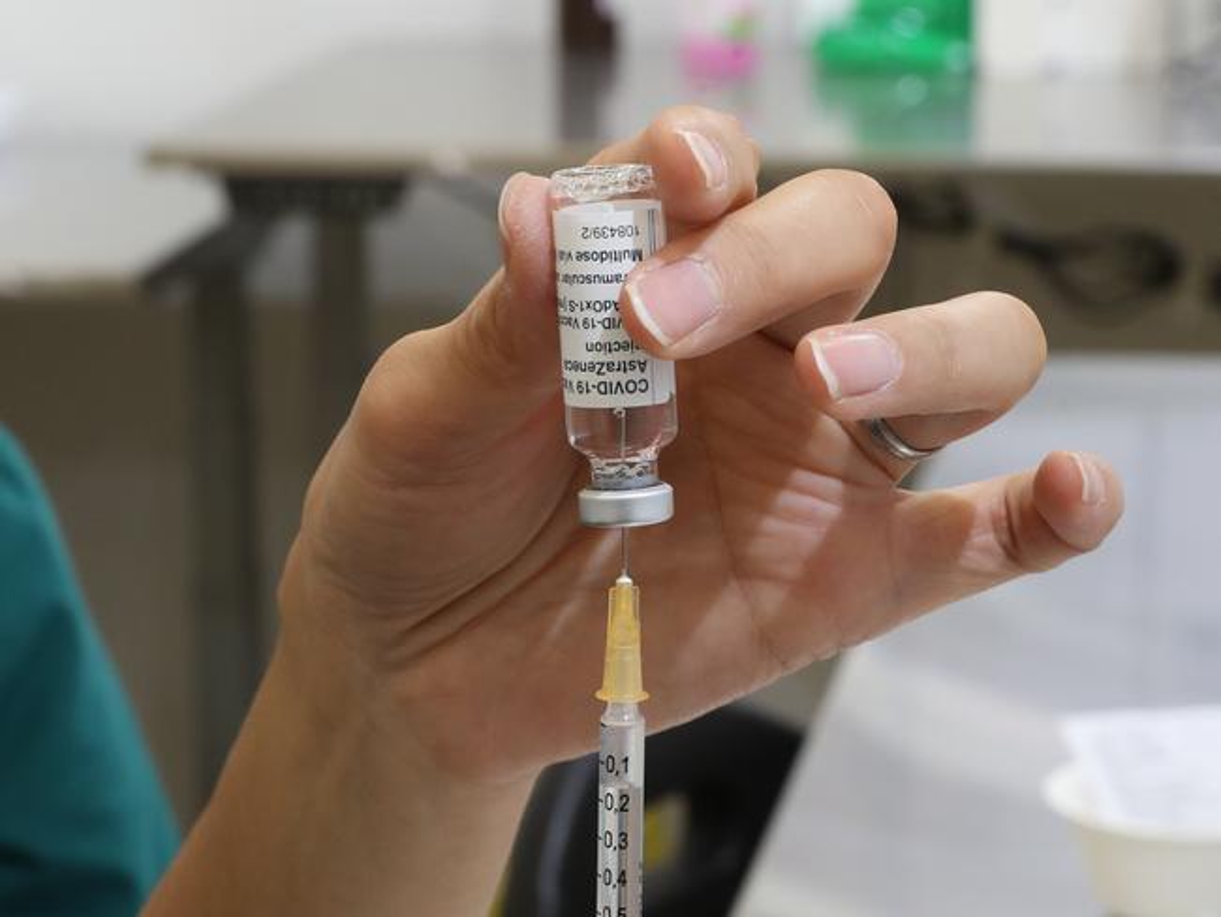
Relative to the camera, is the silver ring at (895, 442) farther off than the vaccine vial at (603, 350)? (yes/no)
yes
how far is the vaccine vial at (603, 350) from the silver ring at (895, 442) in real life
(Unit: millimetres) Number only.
80
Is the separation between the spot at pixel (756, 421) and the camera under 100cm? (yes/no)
yes
